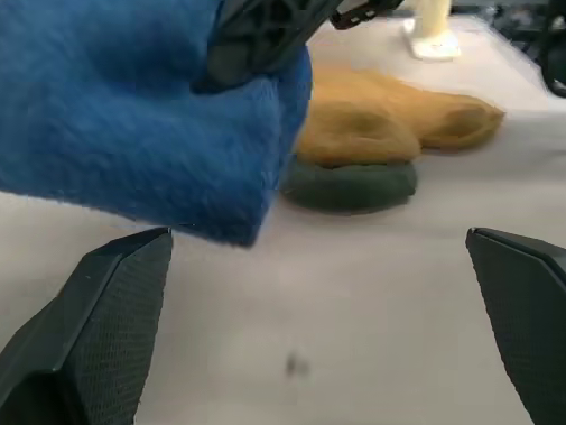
The nearer to the camera, of the dark sock @ column 351, row 183 and the point at column 198, row 175, is the point at column 198, row 175.
Measured from the camera, the mustard yellow sock @ column 390, row 123 is 9.4 inches away.
Measured in 3D, the distance from the point at column 198, row 175 to the mustard yellow sock @ column 390, row 123 is 6.6 inches.
